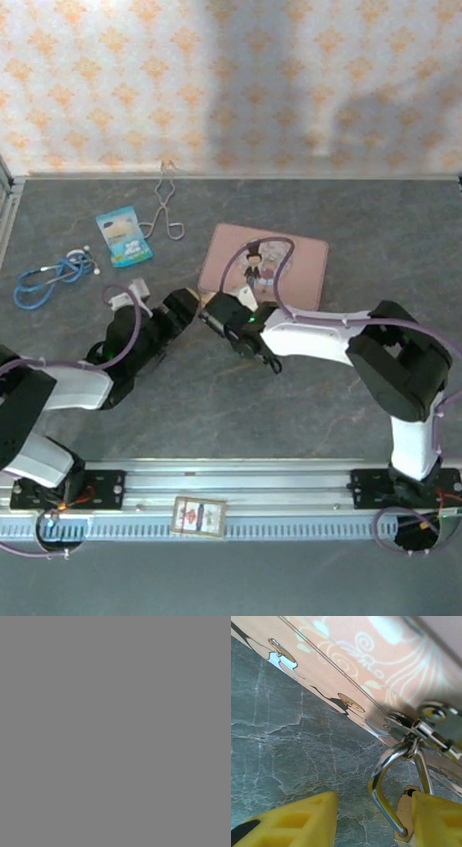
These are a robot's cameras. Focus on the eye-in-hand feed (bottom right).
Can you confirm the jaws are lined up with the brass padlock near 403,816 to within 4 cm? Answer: Yes
